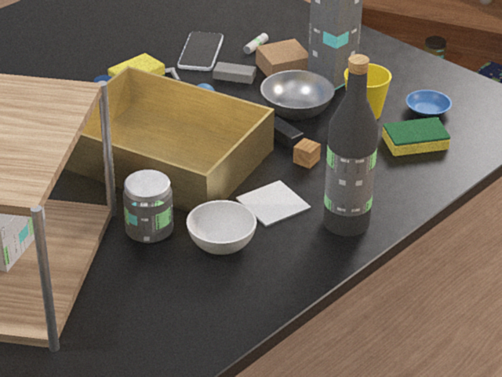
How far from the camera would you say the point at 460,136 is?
201.1cm

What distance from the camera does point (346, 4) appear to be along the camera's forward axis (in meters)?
2.042

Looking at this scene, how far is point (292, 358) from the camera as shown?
2588mm

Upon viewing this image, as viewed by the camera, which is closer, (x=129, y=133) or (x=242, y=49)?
(x=129, y=133)

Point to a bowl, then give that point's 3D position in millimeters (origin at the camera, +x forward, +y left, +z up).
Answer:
(221, 226), at (1775, 47, -61)

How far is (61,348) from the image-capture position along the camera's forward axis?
5.122 ft

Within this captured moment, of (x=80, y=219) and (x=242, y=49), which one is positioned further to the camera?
(x=242, y=49)

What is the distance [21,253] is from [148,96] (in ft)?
1.529

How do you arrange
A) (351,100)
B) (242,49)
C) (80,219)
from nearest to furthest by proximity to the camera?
1. (351,100)
2. (80,219)
3. (242,49)

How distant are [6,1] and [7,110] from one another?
8.430 feet

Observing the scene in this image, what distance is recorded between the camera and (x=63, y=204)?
1.807 meters

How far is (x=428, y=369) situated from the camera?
8.411 ft

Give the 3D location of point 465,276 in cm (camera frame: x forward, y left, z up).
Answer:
(283.1, -54.9, -22.6)

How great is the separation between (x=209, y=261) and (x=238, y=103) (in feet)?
1.154

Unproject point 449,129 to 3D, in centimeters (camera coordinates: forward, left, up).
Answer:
(202.8, -36.4, 10.7)

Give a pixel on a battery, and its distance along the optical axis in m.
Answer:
(256, 43), 2.252 m

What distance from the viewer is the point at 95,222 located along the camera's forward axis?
176.9cm

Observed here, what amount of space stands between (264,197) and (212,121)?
0.224 metres

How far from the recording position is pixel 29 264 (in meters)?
1.685
